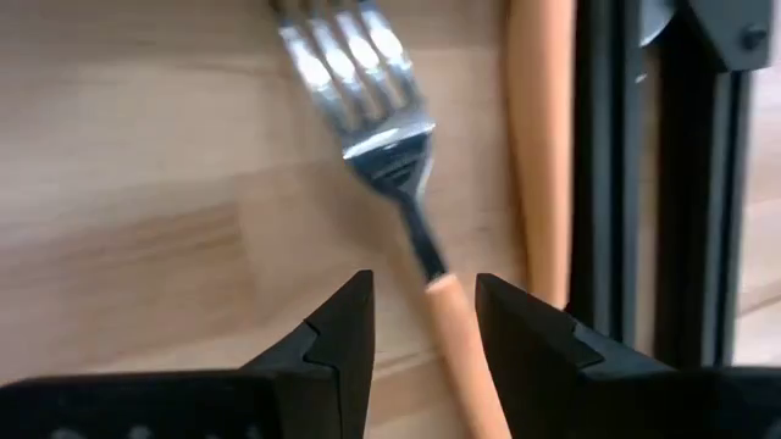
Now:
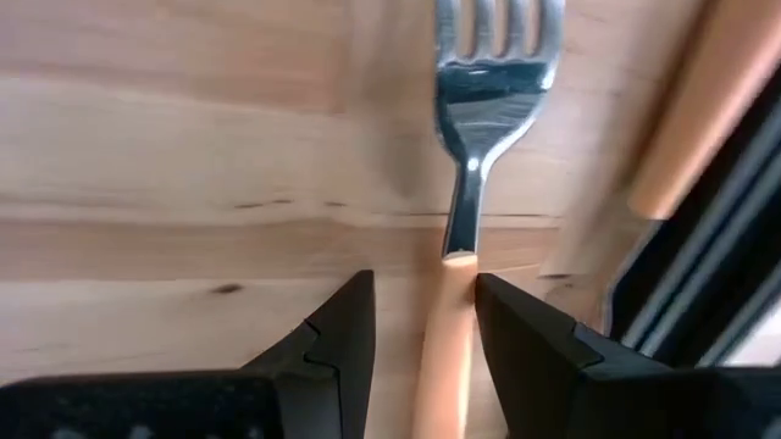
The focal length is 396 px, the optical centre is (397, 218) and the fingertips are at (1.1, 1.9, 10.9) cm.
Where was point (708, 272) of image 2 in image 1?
[647, 320]
